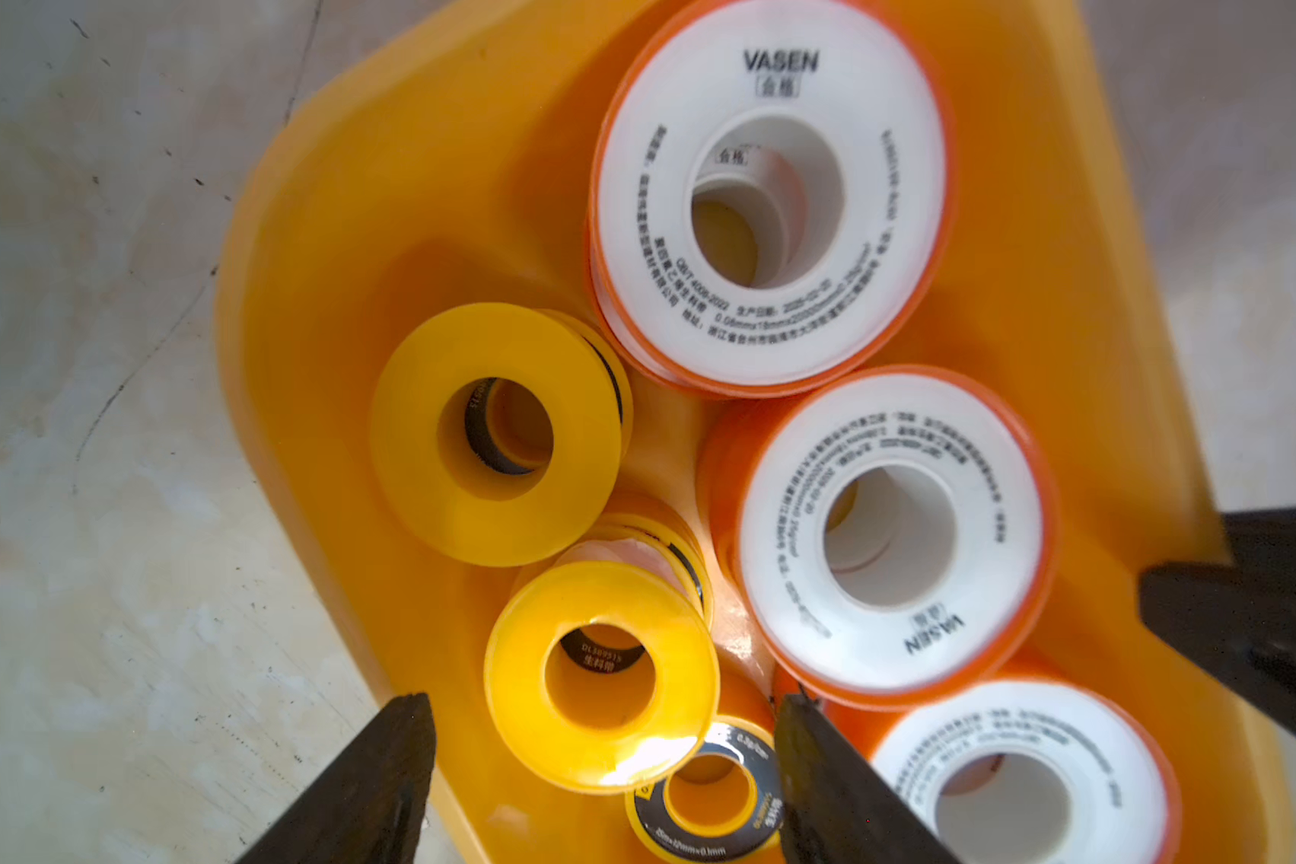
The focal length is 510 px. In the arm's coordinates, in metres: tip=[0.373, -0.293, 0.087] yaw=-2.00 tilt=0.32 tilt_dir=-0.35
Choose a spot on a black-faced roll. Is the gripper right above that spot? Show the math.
Black-faced roll: pixel (709, 790)
Going straight down, the gripper lands at: (592, 619)
Error right in the picture: about 0.038 m
Error up in the picture: about -0.067 m
Picture right, in the arm's axes = (cos(yaw), sin(yaw)) = (cos(-2.00), sin(-2.00)) = (-0.416, -0.909)
Picture up, in the arm's axes = (-sin(yaw), cos(yaw)) = (0.909, -0.416)
Move = error right * picture right + error up * picture up = 0.038 * (-0.416, -0.909) + (-0.067) * (0.909, -0.416) = (-0.077, -0.007) m
Goal = tip + move = (0.373, -0.293) + (-0.077, -0.007) = (0.296, -0.300) m
Distance to move = sqrt((-0.077)^2 + (-0.007)^2) = 0.077 m
Lined up (within 0.02 m)? 0.077 >= 0.02, so no
